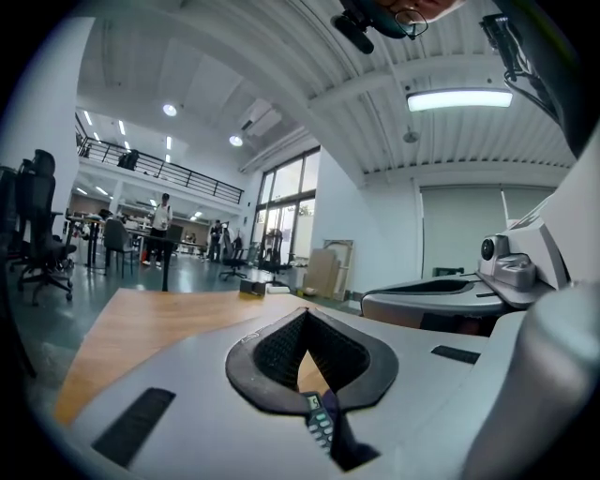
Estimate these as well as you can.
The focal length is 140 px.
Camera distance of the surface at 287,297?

The camera is 92.5 cm from the surface at 287,297.

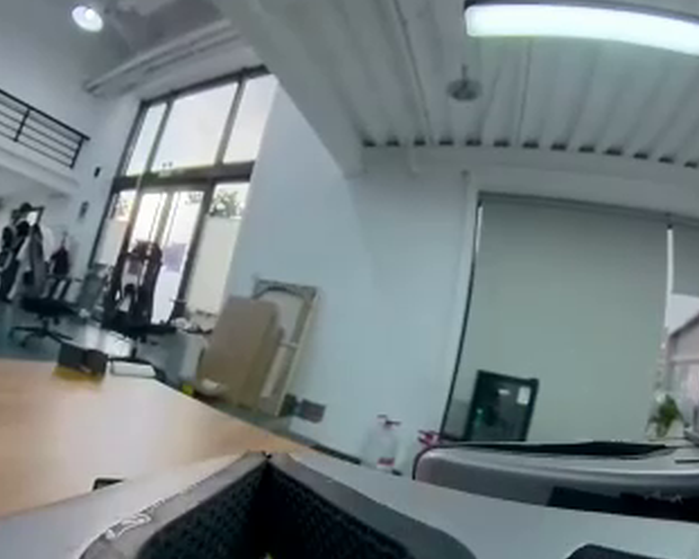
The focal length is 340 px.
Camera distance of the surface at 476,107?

The camera is 250.0 cm from the surface at 476,107.

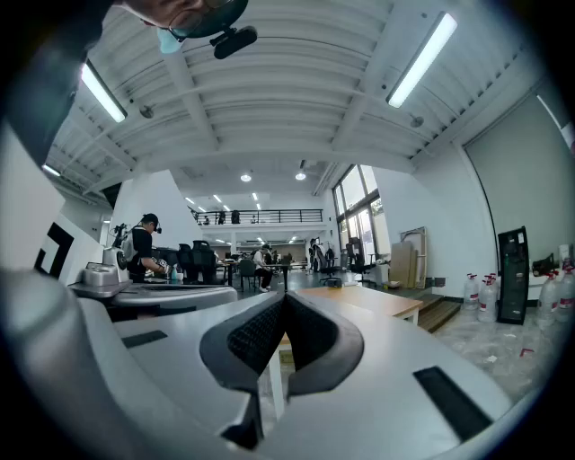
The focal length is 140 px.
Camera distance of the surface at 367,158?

The camera is 203.6 cm from the surface at 367,158.

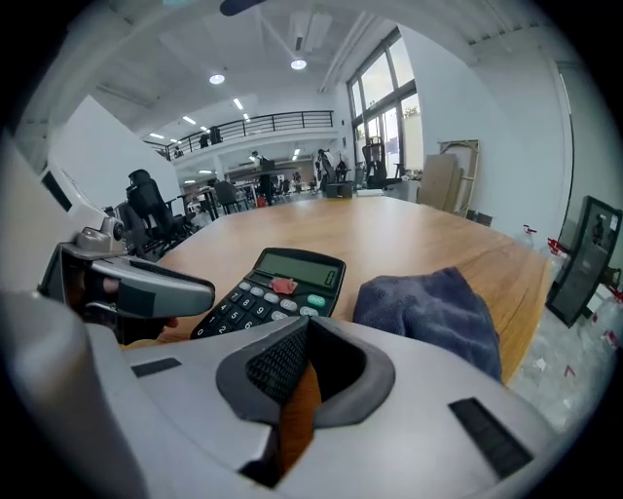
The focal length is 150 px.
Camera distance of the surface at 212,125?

The camera is 426.5 cm from the surface at 212,125.

